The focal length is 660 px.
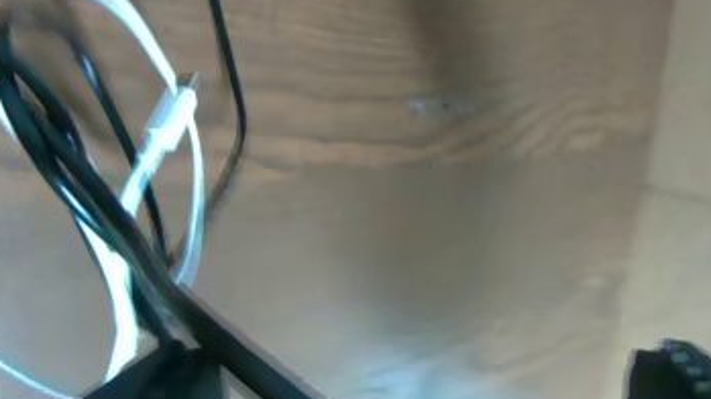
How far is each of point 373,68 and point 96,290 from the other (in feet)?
0.689

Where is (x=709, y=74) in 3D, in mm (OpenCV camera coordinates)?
(459, -161, 802)

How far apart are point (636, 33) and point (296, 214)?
0.544 m

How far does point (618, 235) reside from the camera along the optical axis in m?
0.849

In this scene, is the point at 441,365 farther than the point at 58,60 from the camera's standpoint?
Yes

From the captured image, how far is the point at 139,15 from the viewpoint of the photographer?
1.006ft

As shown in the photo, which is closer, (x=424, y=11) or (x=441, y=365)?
(x=424, y=11)

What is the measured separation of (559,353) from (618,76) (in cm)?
33.5

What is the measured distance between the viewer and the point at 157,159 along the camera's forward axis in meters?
0.333

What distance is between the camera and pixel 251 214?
0.385 meters

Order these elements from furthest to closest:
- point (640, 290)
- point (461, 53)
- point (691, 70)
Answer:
point (640, 290)
point (691, 70)
point (461, 53)

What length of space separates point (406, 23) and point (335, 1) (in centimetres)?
6.9

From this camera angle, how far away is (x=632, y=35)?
0.740 m

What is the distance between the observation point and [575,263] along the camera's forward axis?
76.0 cm

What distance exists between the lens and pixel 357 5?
0.405 metres

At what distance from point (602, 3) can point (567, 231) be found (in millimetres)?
250

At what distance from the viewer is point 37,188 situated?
29.5cm

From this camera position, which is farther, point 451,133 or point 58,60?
point 451,133

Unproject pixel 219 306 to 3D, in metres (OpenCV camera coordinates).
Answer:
(-0.074, 0.058, 0.384)

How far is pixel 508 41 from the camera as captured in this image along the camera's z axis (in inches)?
21.31

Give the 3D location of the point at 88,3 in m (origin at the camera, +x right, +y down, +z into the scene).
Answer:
(-0.113, -0.084, 0.289)

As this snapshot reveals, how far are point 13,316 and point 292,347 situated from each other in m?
0.176

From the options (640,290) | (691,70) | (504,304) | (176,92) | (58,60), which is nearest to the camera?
(58,60)
